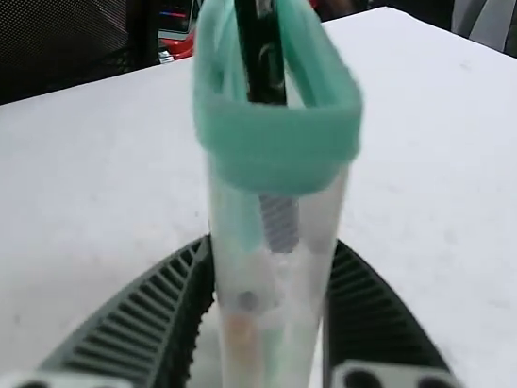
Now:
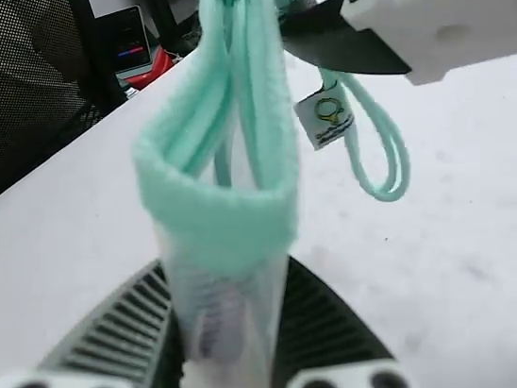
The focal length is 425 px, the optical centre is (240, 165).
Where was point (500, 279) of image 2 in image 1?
[465, 364]
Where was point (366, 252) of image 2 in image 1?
hidden
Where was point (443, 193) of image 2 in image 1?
[437, 265]
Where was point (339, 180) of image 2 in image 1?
[342, 216]
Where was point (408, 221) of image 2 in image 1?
[396, 278]
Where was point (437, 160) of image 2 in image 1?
[439, 232]
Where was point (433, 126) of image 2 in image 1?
[445, 200]
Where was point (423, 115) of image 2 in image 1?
[438, 186]
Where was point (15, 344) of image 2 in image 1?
out of view
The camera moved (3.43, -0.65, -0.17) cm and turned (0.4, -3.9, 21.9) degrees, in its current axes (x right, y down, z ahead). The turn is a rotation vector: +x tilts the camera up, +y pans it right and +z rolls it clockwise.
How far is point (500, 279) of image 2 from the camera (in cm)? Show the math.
Same point in image 1: (465, 364)
Lens distortion: small
Without the rotation = (465, 364) rotated by (-0.4, 3.9, -21.9) degrees = (566, 268)
Parallax in x = 566 - 500 = 66 px
Pixels from centre = 566 - 240 = 326 px
Depth = (focal length * move right - pixels from centre * move ahead) / parallax = (425 * 3.43 - 326 * (-0.17)) / 66 = (1457.75 - (-55.42)) / 66 = 1513.17 / 66 = 22.9 cm
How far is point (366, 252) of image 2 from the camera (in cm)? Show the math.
Same point in image 1: hidden, so can't triangulate
Depth: about 27.1 cm
